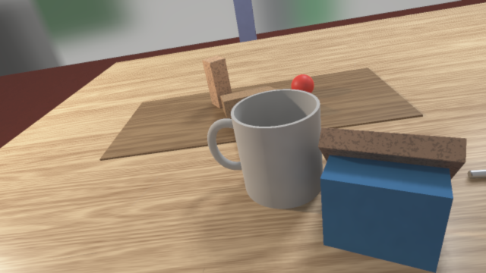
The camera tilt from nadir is 61 deg.
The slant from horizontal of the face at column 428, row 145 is 39 deg.
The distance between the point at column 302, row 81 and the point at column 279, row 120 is 18.3 cm.
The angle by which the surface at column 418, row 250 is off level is 90 deg.
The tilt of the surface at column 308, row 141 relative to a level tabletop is 90 deg.
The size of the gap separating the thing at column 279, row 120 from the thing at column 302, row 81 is 17.3 cm.
